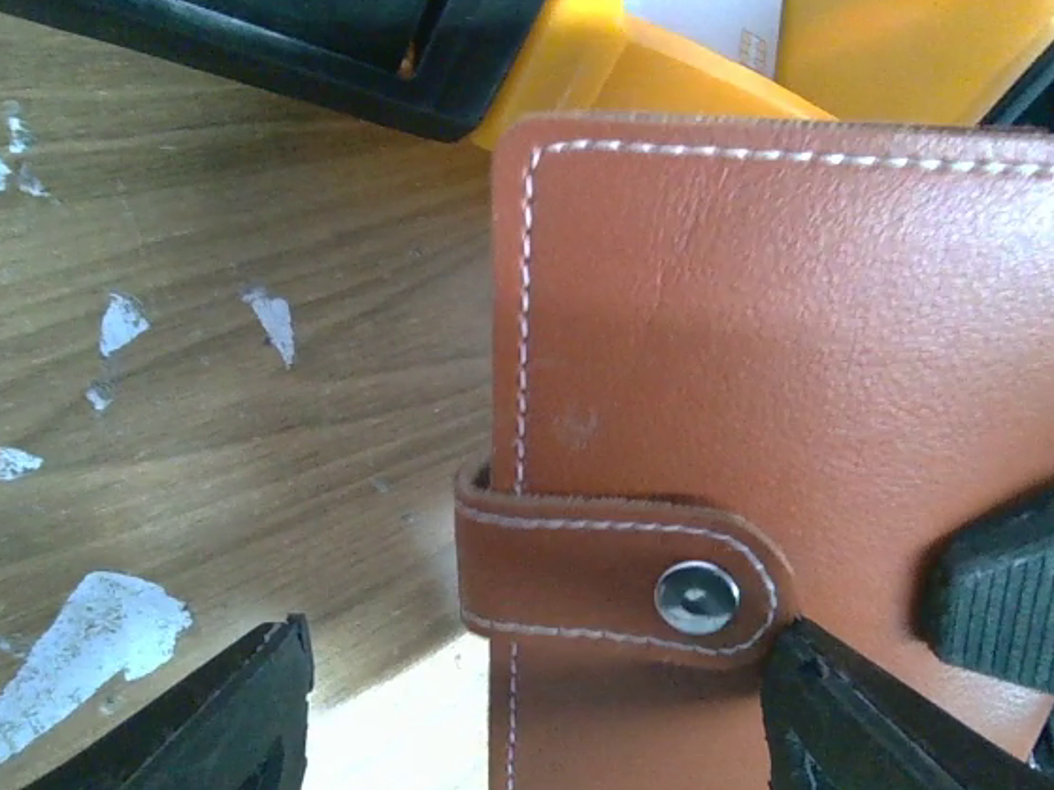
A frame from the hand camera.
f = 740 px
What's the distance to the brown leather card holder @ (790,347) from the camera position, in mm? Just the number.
80

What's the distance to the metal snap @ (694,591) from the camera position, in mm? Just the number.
87

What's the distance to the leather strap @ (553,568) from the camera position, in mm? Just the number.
89

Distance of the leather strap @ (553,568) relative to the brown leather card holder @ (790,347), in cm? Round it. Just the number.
4

